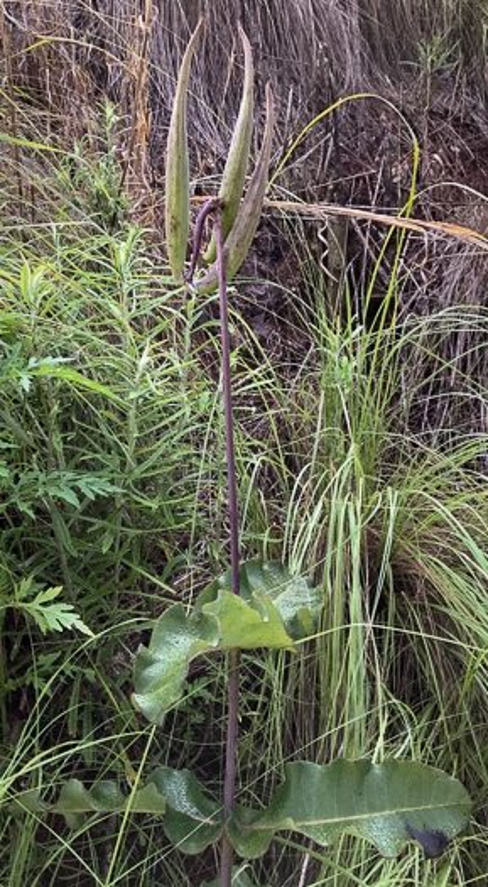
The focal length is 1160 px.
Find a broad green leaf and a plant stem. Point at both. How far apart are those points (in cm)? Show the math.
Broad green leaf: pixel (358, 806), depth ≈ 55.7 cm
Plant stem: pixel (235, 561), depth ≈ 55.4 cm
Offset across the image ≈ 13.2 cm
Depth offset = 55.7 − 55.4 = 0.3 cm
Straight-line distance = √(offset across the image² + depth offset²) = √(13.2² + 0.3²) = 13.2 cm
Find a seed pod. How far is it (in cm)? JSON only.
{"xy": [179, 171], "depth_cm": 53.5}
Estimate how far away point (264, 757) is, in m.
0.703
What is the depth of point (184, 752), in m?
0.732
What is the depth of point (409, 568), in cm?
76.8
